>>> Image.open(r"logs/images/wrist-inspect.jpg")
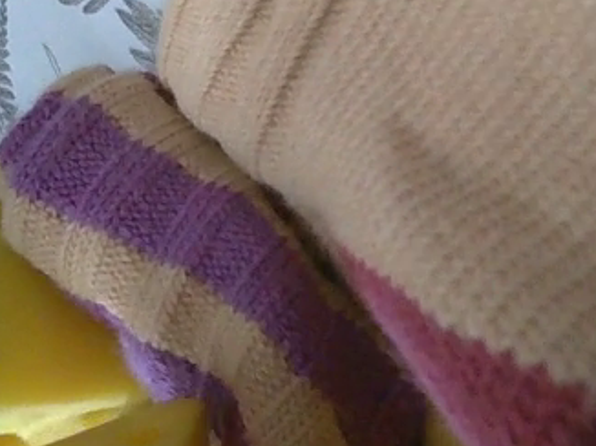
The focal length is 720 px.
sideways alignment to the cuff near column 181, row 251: left: 1.9 centimetres
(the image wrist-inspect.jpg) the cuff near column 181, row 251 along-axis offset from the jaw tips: 1.1 centimetres
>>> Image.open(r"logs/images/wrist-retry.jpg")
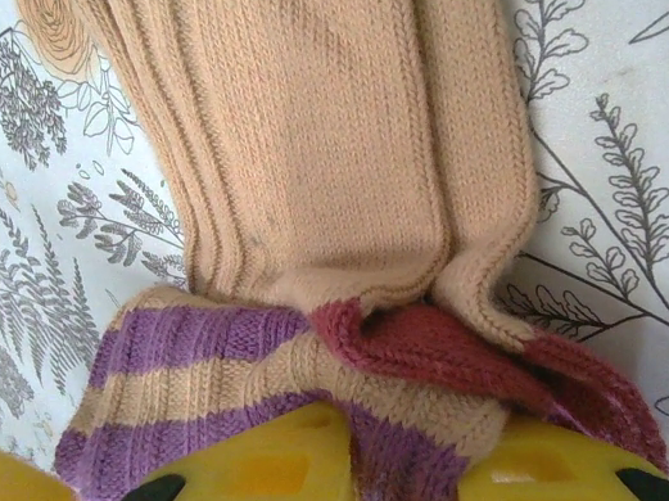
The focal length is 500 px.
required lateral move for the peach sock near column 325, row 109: left
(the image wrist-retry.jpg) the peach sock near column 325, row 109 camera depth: 8.8 centimetres
